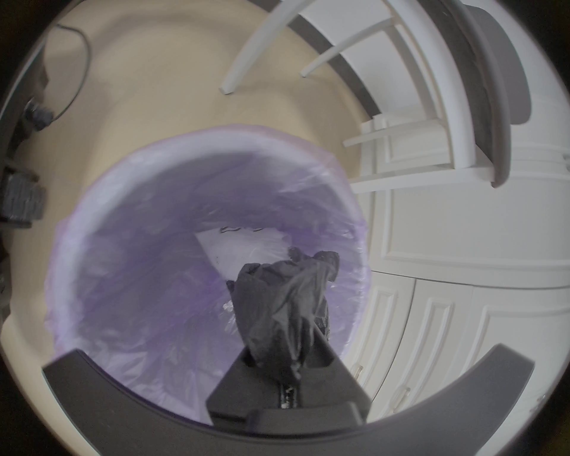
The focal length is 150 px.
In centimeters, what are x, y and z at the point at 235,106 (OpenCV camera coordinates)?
(-11.4, -28.4, 29.1)

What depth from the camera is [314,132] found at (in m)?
0.461

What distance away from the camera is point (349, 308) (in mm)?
155

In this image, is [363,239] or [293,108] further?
[293,108]

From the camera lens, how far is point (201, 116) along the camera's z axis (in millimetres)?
248

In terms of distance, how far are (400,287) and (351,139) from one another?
0.581 m

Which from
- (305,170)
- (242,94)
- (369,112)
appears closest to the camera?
(305,170)

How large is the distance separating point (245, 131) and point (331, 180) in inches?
2.62

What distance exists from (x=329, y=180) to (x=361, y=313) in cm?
14.9

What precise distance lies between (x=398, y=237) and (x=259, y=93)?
623 mm

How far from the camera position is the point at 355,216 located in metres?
0.128

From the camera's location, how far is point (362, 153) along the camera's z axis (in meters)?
0.677

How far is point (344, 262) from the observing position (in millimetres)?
155

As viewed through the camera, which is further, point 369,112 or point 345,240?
point 369,112

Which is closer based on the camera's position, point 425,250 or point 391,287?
point 425,250

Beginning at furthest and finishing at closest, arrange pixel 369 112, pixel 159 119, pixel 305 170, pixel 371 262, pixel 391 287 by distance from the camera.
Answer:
1. pixel 369 112
2. pixel 371 262
3. pixel 391 287
4. pixel 159 119
5. pixel 305 170

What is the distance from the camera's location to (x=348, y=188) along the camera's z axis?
11.9 centimetres

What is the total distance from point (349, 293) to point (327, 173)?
131 mm

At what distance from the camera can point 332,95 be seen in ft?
1.816

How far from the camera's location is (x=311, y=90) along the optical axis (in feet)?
1.519

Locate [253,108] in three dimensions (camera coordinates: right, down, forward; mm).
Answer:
(-79, -298, 318)

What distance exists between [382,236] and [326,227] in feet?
1.606

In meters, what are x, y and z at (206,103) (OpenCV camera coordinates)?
(-0.167, -0.266, 0.249)
